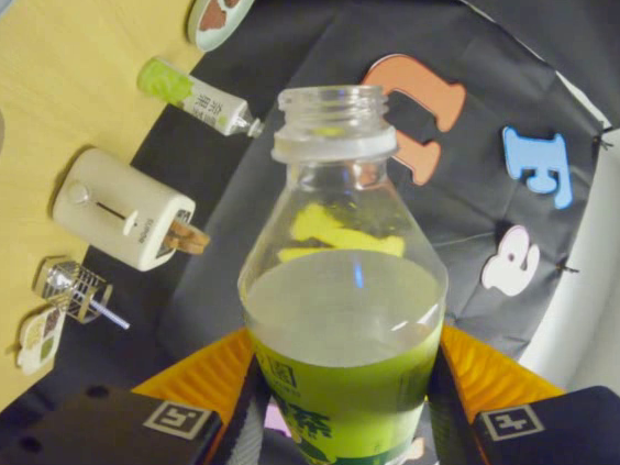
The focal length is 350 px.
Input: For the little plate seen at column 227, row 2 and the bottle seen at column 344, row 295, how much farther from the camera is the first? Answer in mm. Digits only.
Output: 441
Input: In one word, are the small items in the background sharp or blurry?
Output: Blurry
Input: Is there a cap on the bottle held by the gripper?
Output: No, the bottle held by the gripper has no cap on it.
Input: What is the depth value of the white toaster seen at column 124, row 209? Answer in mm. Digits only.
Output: 450
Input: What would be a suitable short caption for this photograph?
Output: Gripper holding an open bottle
